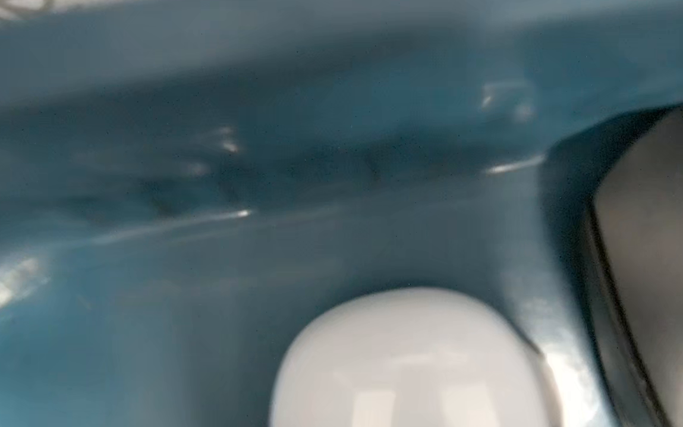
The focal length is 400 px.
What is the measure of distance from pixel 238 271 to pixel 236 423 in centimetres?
3.7

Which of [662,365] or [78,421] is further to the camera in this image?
[78,421]

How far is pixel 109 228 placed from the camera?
98mm

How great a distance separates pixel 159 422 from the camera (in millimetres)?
104

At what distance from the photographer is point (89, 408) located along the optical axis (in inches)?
4.15

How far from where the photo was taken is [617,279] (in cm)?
7.0

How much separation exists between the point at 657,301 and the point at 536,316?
0.091 ft

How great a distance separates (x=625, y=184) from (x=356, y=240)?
57 millimetres

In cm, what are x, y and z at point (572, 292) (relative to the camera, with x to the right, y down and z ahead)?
(5.6, 1.8, 8.8)

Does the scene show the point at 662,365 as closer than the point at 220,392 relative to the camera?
Yes

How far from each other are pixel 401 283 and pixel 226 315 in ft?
0.14

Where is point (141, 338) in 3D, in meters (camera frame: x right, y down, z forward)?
(-0.045, 0.028, 0.102)

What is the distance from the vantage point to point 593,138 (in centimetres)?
8.0

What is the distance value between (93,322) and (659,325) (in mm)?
122

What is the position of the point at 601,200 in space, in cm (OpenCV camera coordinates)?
(5.2, -0.3, 7.2)

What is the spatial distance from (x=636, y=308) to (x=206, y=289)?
0.09 m

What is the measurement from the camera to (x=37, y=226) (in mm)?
97

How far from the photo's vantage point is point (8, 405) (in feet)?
0.35

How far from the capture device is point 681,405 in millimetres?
65

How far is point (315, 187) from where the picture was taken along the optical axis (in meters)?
0.09
